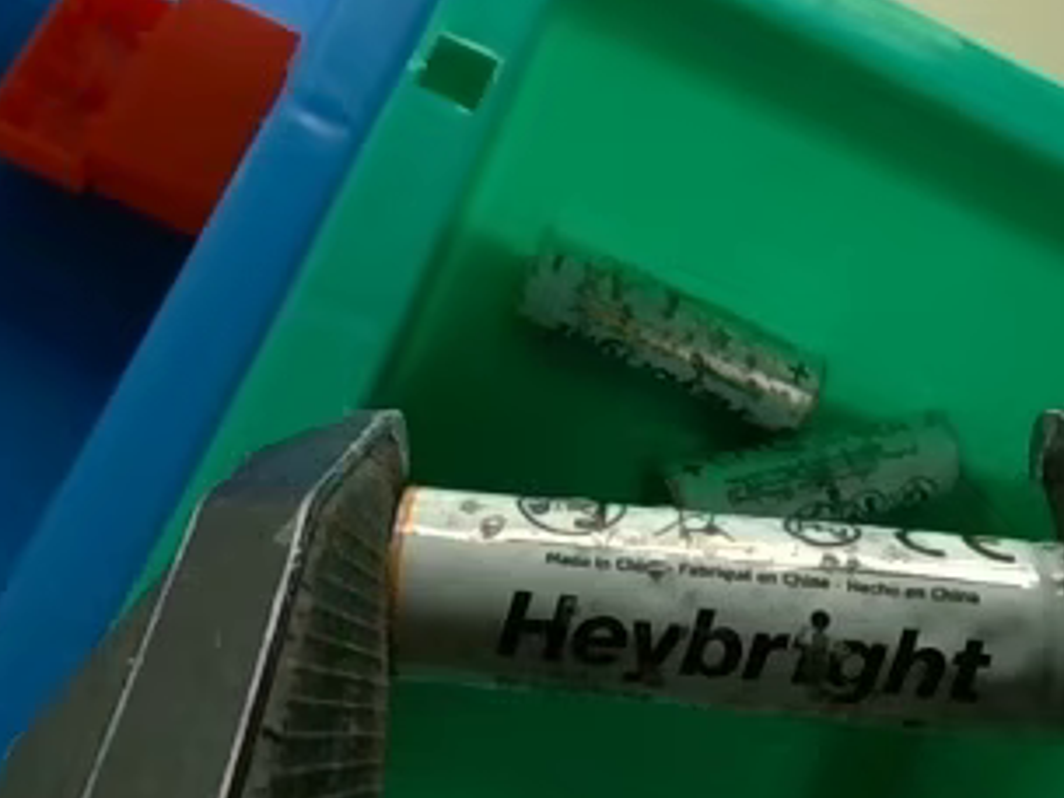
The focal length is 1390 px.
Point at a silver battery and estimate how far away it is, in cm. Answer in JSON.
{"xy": [736, 610], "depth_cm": 9.3}
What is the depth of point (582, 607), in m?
0.095
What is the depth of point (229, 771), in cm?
6.1
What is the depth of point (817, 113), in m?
0.162
